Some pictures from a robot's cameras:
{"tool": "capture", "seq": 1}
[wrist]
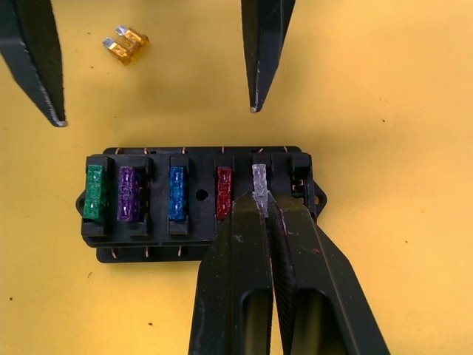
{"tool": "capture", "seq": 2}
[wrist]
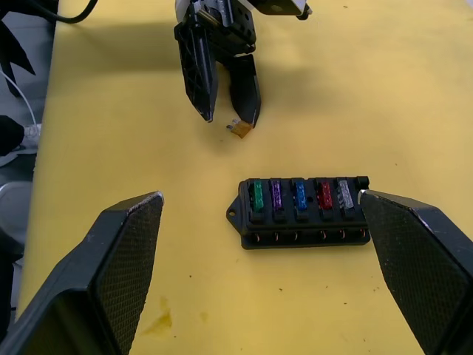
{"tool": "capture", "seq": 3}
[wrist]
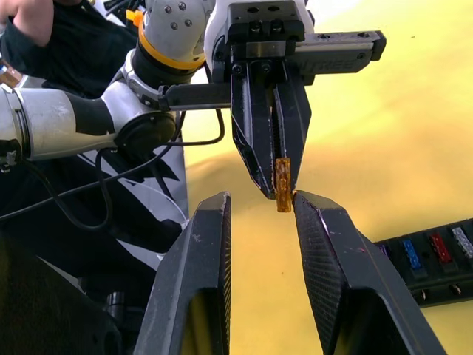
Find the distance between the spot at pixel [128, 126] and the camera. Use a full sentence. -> The camera sees the spot at pixel [128, 126] at a depth of 28.8cm.
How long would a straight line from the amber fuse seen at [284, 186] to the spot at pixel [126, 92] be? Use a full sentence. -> The amber fuse seen at [284, 186] and the spot at pixel [126, 92] sit about 24.1cm from each other.
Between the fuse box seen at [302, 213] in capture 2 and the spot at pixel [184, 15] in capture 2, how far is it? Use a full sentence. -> Taking depth into account, the spot at pixel [184, 15] in capture 2 and the fuse box seen at [302, 213] in capture 2 are 17.9cm apart.
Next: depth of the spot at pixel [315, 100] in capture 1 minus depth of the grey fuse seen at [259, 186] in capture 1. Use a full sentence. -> Along the optical axis, the spot at pixel [315, 100] in capture 1 is offset behind the grey fuse seen at [259, 186] in capture 1 by 4.2cm.
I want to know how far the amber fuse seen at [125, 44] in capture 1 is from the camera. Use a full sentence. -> From the lens, the amber fuse seen at [125, 44] in capture 1 is about 14.5cm away.
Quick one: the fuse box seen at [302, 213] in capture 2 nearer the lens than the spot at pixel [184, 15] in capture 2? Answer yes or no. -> yes
